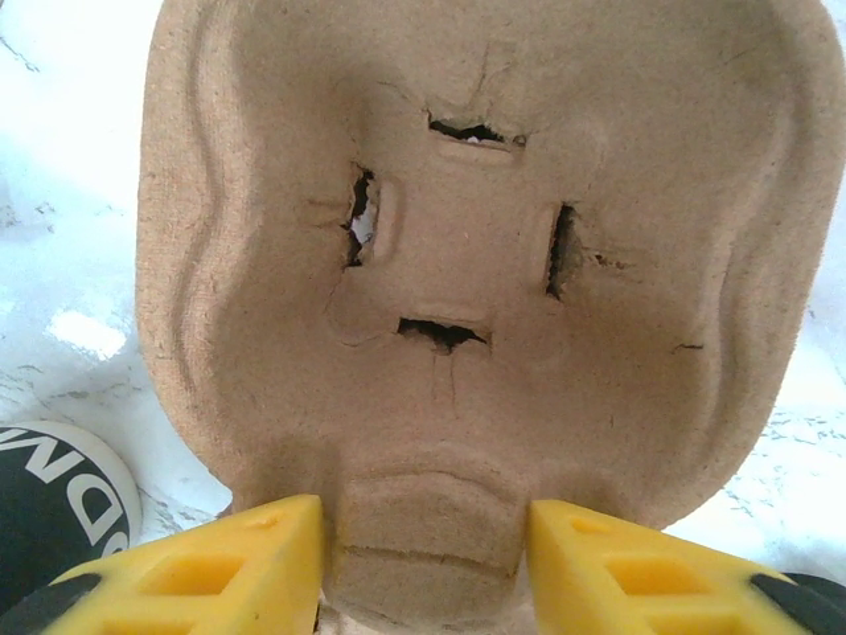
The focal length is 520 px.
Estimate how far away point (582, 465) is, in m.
0.092
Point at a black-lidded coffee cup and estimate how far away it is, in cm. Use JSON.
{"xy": [69, 495], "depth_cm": 14.1}
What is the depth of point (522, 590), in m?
0.088
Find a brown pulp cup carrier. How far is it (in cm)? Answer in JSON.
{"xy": [477, 257], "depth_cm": 11.9}
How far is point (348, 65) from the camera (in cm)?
9.2
